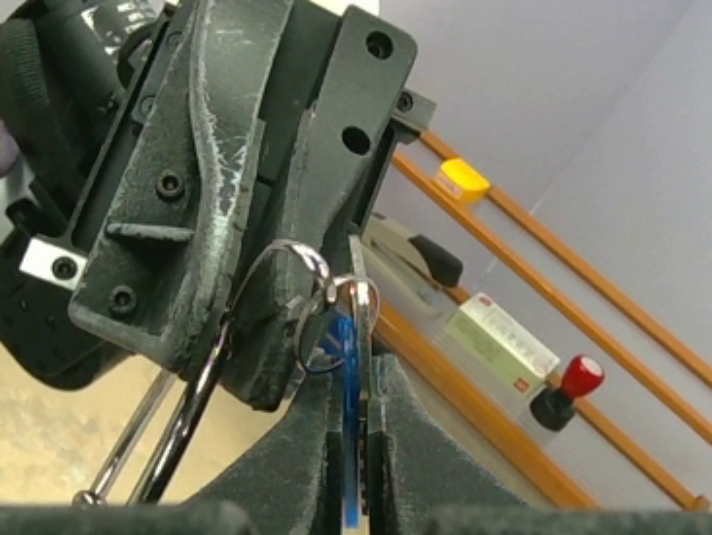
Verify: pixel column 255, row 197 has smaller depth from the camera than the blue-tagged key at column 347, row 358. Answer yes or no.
No.

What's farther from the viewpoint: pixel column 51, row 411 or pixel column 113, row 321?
Pixel column 51, row 411.

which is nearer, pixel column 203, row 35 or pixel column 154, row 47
Pixel column 203, row 35.

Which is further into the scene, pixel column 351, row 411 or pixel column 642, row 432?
Pixel column 642, row 432.

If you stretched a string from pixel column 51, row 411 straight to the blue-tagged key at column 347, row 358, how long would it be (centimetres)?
63.3 cm.

